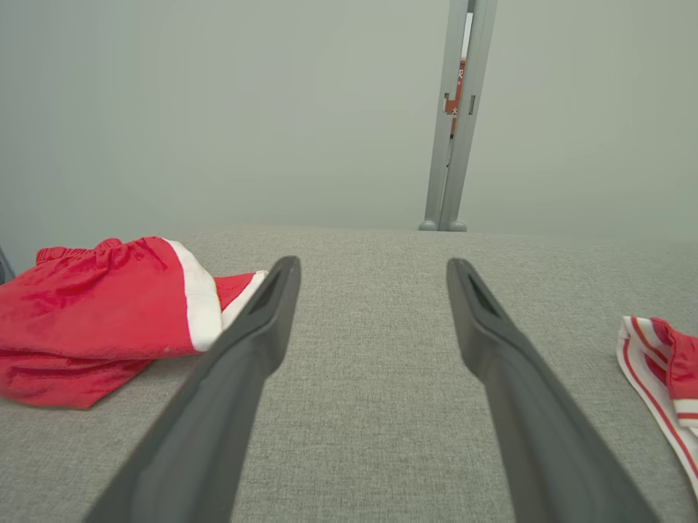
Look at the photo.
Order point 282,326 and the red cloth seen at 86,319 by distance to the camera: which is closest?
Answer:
Point 282,326.
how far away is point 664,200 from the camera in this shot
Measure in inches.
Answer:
Around 29.0 inches.
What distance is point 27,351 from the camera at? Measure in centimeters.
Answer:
Around 22.4 centimeters.
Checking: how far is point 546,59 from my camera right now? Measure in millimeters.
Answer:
Around 601 millimeters.
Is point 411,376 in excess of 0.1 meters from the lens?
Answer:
Yes.
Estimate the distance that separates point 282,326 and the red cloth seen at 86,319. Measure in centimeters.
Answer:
Around 23.2 centimeters.
